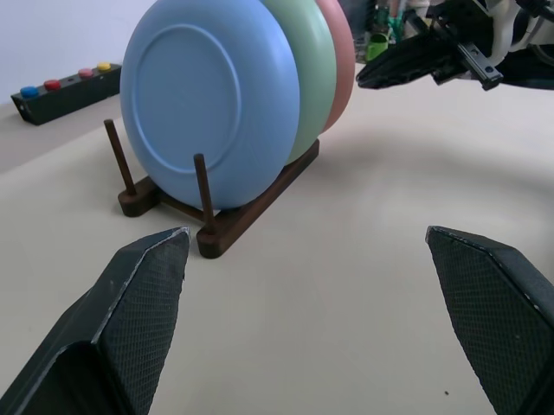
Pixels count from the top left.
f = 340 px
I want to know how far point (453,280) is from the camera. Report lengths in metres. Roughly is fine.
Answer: About 0.09 metres
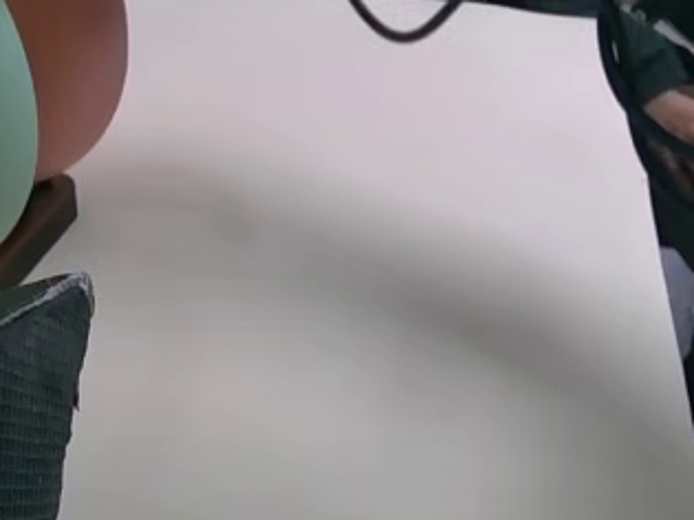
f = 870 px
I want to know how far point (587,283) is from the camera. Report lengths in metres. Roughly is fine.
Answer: About 0.41 metres
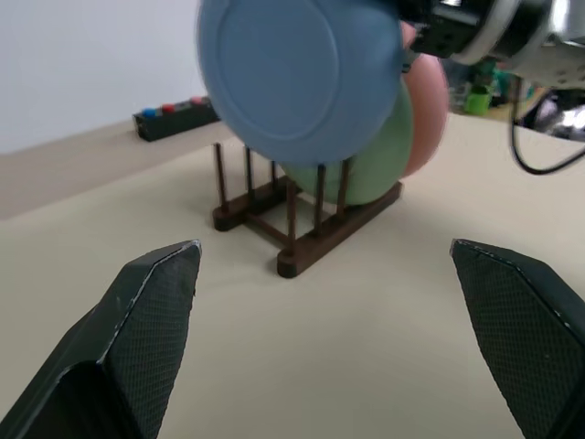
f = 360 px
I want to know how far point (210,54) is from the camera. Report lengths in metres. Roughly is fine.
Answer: About 0.26 metres
